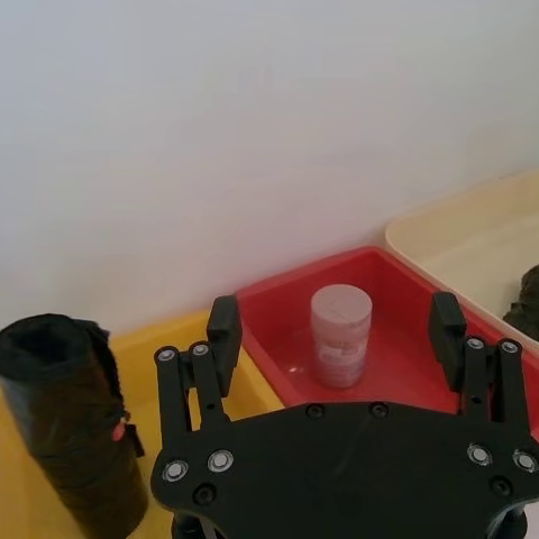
Q1. camera to the pink-lidded jar distance pls
[inches]
A1. 14.0 inches

Q2. Pick the farther one: the garbage bag at pixel (52,359) or the yellow bin at pixel (12,502).
A2. The yellow bin

Q3. Hey, how wide's the pink-lidded jar (inches)?
A3. 1.7 inches

Q4. Please estimate the real-world length of the pink-lidded jar, taking its longest visible dimension. [inches]
A4. 3.6 inches

